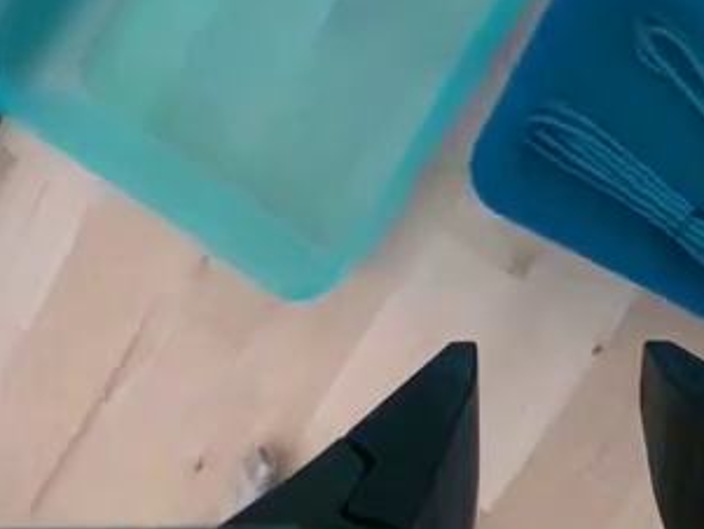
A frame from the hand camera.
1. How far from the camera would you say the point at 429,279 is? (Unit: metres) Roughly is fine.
~0.35 m
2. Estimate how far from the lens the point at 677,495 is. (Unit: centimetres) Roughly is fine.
~9 cm
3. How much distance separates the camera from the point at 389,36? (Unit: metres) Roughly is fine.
~0.34 m
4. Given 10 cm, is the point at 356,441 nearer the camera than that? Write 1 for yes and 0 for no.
1
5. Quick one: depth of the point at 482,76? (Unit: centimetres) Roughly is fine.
~33 cm
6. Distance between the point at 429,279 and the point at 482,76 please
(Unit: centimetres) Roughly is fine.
~10 cm
